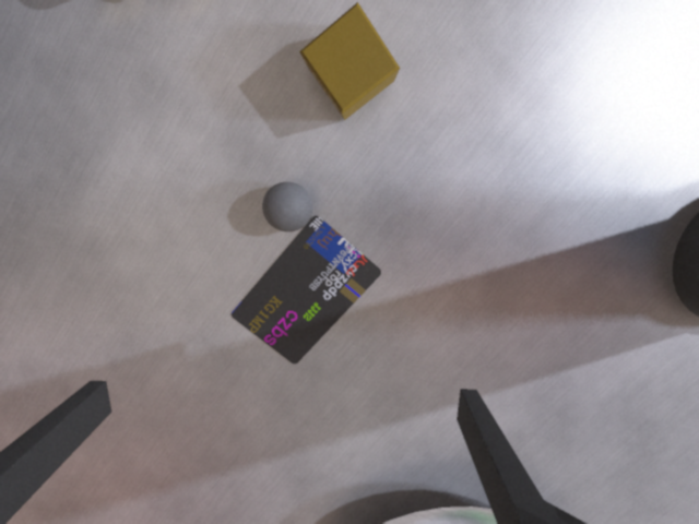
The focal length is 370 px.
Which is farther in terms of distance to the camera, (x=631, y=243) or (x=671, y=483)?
(x=671, y=483)

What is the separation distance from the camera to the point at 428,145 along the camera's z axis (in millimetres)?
209

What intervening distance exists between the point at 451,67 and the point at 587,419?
0.241m

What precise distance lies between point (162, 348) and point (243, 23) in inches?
7.88

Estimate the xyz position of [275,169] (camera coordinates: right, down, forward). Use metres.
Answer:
(-0.042, -0.053, 0.215)

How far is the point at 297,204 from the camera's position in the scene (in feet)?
0.638

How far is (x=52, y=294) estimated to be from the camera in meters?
0.238

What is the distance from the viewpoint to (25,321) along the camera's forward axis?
0.798ft

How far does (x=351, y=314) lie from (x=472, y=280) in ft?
0.255

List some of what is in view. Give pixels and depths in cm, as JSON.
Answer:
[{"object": "ball", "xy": [287, 206], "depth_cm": 19.3}, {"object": "card", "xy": [306, 290], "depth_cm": 23.2}, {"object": "block", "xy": [351, 61], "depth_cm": 16.9}]

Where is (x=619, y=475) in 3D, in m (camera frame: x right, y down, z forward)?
(0.190, 0.150, 0.264)

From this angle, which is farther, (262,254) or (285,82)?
(262,254)

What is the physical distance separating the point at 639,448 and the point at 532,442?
0.240ft

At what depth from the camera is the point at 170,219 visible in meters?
0.224

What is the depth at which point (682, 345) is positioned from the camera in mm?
237

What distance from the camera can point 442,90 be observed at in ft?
0.661

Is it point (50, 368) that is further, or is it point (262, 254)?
point (50, 368)

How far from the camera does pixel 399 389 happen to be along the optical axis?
0.250 m
